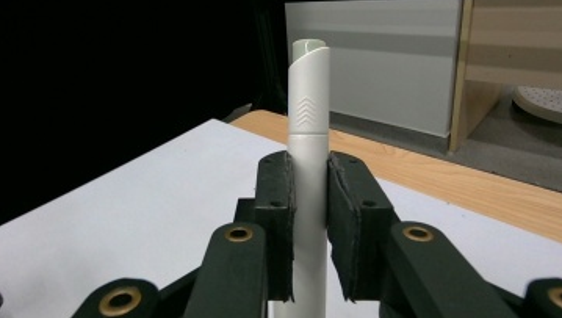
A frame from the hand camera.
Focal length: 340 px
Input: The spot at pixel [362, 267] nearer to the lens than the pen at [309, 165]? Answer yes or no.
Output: Yes
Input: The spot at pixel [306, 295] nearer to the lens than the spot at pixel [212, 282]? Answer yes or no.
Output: No
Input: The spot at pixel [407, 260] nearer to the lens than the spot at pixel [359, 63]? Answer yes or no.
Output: Yes
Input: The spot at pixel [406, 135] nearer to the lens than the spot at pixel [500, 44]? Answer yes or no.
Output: No
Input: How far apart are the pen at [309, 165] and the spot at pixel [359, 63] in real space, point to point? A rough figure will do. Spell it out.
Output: Sixty-one inches
